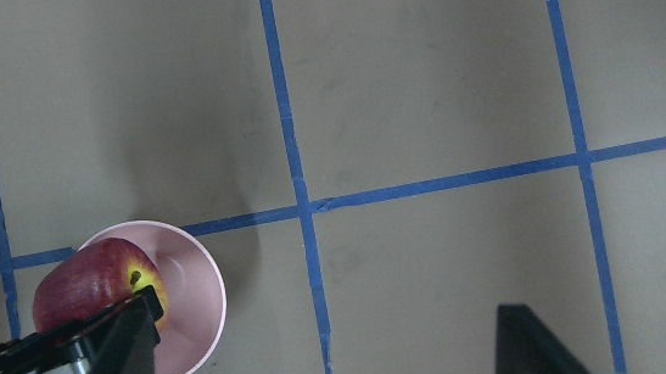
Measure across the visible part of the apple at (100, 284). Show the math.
Physical size ≈ 8.1 cm
Opposite edges: (40, 285), (164, 283)
Size in the image = √((164 - 40)² + (285 - 283)²) = 124 px
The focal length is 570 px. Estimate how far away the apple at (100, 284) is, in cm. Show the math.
Depth = focal length · physical size / size in the image = 570 · 8.1 / 124 = 37.2 cm
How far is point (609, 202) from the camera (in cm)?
46.5
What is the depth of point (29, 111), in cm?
45.4
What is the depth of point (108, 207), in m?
0.454
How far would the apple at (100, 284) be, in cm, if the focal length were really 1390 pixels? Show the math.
Depth = focal length · physical size / size in the image = 1390 · 8.1 / 124 = 90.8 cm
